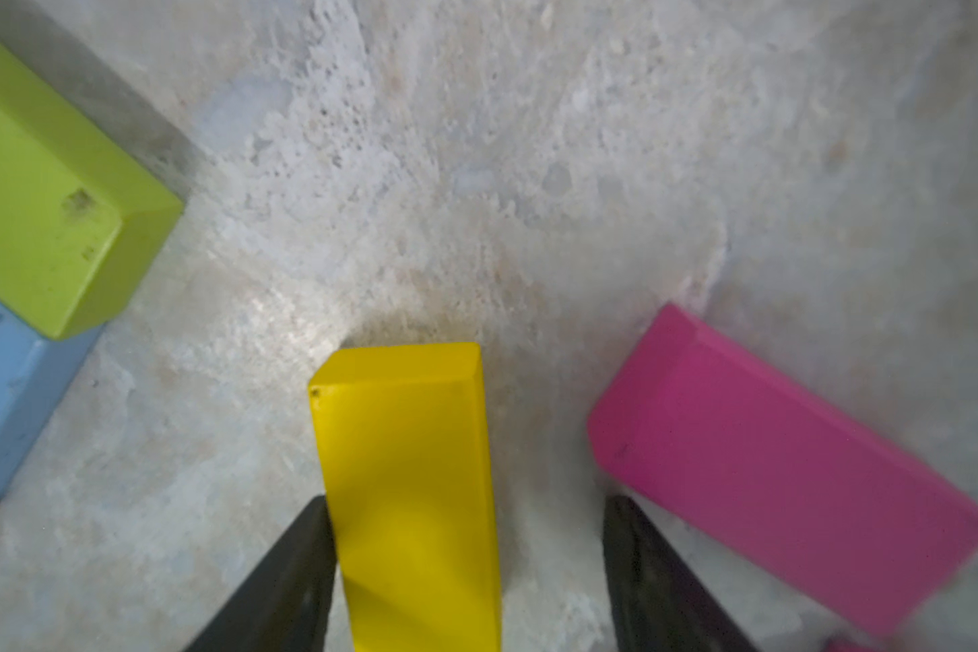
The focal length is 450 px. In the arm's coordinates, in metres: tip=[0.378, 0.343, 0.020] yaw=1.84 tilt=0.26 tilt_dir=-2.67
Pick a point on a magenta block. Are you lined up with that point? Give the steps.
Magenta block: pixel (705, 428)
Where the gripper would land: (480, 522)
Gap right in the image ≈ 0.039 m
Gap up in the image ≈ 0.028 m
Image right, in the arm's axes = (cos(yaw), sin(yaw)) = (cos(1.84), sin(1.84)) = (-0.266, 0.964)
Image up, in the arm's axes = (-sin(yaw), cos(yaw)) = (-0.964, -0.266)
Move = gap right × image right + gap up × image up = 0.039 × (-0.266, 0.964) + 0.028 × (-0.964, -0.266) = (-0.037, 0.030) m
New position = tip + move = (0.378, 0.343) + (-0.037, 0.030) = (0.341, 0.373) m
Length of the move = √((-0.037)² + 0.030²) = 0.048 m
Lined up (within 0.02 m)? 0.048 ≥ 0.02, so no
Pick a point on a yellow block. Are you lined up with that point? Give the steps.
Yellow block: pixel (400, 422)
Where the gripper would land: (480, 522)
Gap right in the image ≈ -0.013 m
Gap up in the image ≈ 0.027 m
Image right, in the arm's axes = (cos(yaw), sin(yaw)) = (cos(1.84), sin(1.84)) = (-0.266, 0.964)
Image up, in the arm's axes = (-sin(yaw), cos(yaw)) = (-0.964, -0.266)
Move = gap right × image right + gap up × image up = -0.013 × (-0.266, 0.964) + 0.027 × (-0.964, -0.266) = (-0.023, -0.020) m
New position = tip + move = (0.378, 0.343) + (-0.023, -0.020) = (0.355, 0.323) m
Length of the move = √((-0.023)² + (-0.020)²) = 0.030 m
Lined up (within 0.02 m)? 0.030 ≥ 0.02, so no
